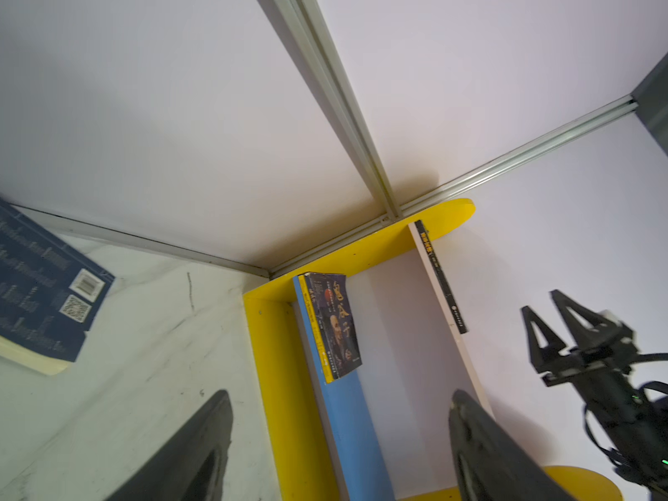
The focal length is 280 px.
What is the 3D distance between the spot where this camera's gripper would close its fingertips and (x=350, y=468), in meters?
0.527

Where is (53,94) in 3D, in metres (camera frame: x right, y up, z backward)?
(-0.252, 0.132, -0.261)

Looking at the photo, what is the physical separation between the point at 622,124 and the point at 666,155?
0.101 meters

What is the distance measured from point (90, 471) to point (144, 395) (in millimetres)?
84

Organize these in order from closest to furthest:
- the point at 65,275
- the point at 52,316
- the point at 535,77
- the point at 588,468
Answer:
the point at 52,316, the point at 65,275, the point at 535,77, the point at 588,468

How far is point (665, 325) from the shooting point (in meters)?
0.525

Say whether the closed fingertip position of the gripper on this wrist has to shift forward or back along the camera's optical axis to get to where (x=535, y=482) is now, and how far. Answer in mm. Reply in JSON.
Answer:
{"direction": "back", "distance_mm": 36}

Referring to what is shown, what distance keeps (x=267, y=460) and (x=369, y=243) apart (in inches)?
17.14

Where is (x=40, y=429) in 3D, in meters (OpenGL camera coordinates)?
(-0.288, -0.165, -0.290)

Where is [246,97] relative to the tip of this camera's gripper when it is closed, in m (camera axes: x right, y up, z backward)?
(-0.101, 0.212, -0.225)

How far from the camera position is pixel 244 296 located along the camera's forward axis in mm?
654

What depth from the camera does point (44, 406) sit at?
299mm

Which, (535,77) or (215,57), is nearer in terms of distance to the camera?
(215,57)

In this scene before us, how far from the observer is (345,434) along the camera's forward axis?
0.543m

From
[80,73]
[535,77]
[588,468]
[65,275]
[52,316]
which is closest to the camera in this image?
[80,73]

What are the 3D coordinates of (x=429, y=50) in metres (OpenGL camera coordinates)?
(0.115, 0.224, -0.330)

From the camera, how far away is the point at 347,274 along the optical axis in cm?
75.2

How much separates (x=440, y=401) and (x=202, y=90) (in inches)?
27.81

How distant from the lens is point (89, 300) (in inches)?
14.15

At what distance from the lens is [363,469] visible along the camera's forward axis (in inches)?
21.90

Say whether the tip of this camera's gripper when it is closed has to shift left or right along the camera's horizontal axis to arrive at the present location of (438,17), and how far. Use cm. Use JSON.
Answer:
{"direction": "right", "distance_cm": 11.1}

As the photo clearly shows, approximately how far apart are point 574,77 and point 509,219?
283 millimetres

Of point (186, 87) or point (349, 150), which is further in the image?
point (349, 150)

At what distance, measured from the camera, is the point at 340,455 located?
0.511 m

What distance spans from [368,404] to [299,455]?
0.191m

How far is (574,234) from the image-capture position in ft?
1.979

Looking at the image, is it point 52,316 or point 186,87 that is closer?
point 186,87
